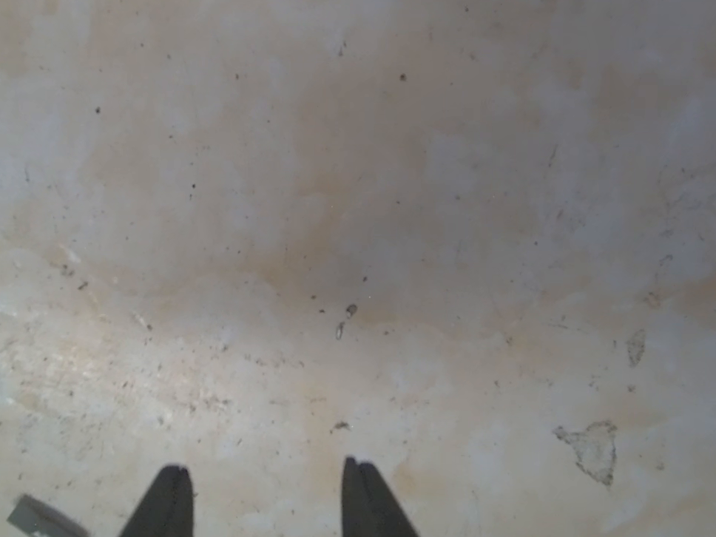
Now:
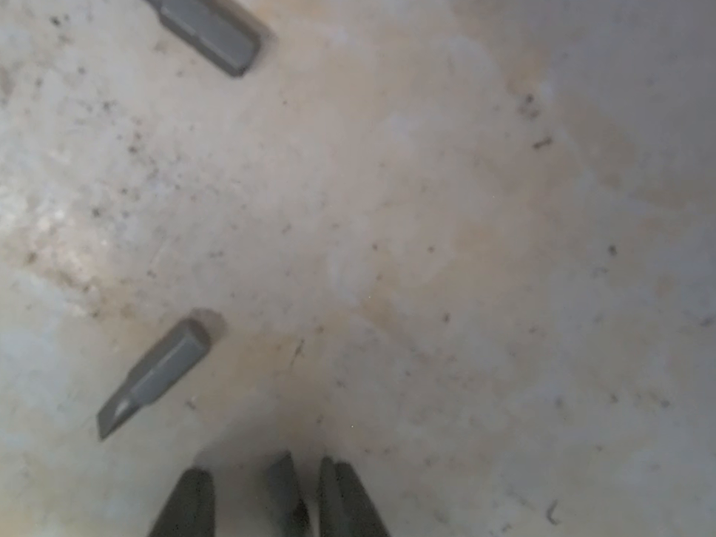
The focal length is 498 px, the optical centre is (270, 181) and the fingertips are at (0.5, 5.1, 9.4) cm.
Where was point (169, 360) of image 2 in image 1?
out of view
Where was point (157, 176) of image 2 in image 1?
out of view
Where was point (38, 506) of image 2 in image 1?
out of view
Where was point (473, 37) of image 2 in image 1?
[21, 247]
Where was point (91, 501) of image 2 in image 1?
out of view
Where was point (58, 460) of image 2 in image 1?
out of view
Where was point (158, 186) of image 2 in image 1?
out of view
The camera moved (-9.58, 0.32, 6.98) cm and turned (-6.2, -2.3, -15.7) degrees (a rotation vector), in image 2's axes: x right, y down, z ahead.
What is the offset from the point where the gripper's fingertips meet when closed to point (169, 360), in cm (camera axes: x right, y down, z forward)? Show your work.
Same point in image 1: out of view, so can't triangulate
Depth ≈ 8.1 cm
Right of the camera ≈ -1.6 cm
Down from the camera ≈ 2.7 cm
Offset = (right, down, depth) − fingertips = (-1.6, 2.7, 8.1) − (0.5, 5.1, 9.4) = (-2.1, -2.4, -1.3) cm
Would closing now pinch that exact spot? no
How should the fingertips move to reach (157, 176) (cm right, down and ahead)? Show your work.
Same point in image 1: out of view, so can't triangulate
Depth ≈ 7.8 cm
Right of the camera = (x − centre x) × depth ÷ focal length = (157 − 270) × 7.8 ÷ 498 = -1.8 cm
Down from the camera = (y − centre y) × depth ÷ focal length = (176 − 181) × 7.8 ÷ 498 = -0.1 cm
Offset = (right, down, depth) − fingertips = (-1.8, -0.1, 7.8) − (0.5, 5.1, 9.4) = (-2.3, -5.2, -1.6) cm
Would closing now pinch that exact spot? no
